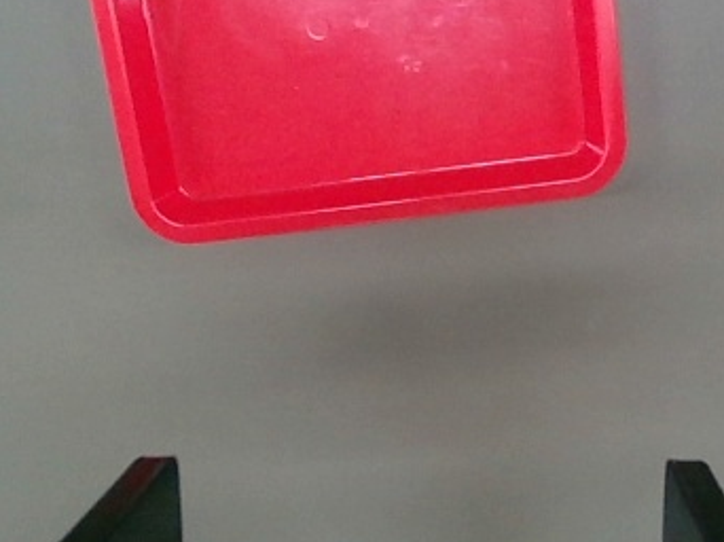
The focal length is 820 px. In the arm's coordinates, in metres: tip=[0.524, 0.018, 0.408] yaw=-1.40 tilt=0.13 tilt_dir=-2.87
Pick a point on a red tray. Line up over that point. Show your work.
Red tray: at (356, 11)
Going straight down, the gripper lands at: (453, 128)
Offset right in the image ≈ -0.063 m
Offset up in the image ≈ 0.080 m
Image right, in the arm's axes = (cos(yaw), sin(yaw)) = (cos(-1.40), sin(-1.40)) = (0.170, -0.985)
Image up, in the arm's axes = (-sin(yaw), cos(yaw)) = (0.985, 0.170)
Move = offset right × image right + offset up × image up = -0.063 × (0.170, -0.985) + 0.080 × (0.985, 0.170) = (0.068, 0.076) m
Goal = tip + move = (0.524, 0.018) + (0.068, 0.076) = (0.592, 0.094) m
Distance to move = √(0.068² + 0.076²) = 0.102 m
Already lined up (within 0.02 m)? 0.102 ≥ 0.02, so no
